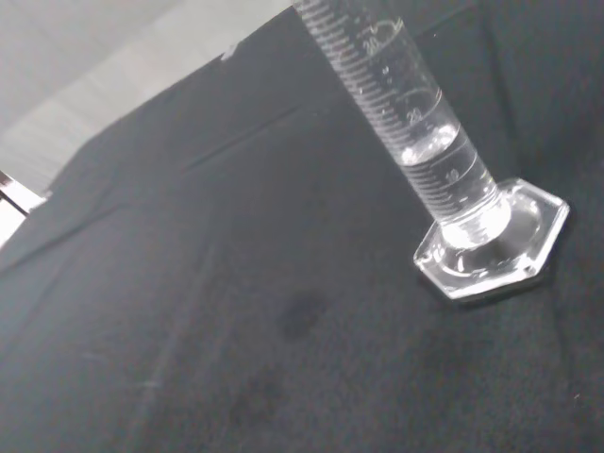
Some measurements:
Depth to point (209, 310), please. 33.1 cm.
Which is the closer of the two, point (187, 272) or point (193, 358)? Point (193, 358).
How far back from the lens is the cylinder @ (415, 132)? 20.0 cm.
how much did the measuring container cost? i can't tell its price from a photo.
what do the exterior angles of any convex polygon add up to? 360 degrees
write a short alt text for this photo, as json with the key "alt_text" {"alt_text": "a clear graduated container with a hexagonal base on a dark cloth"}
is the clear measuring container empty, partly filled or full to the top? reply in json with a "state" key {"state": "partly filled"}
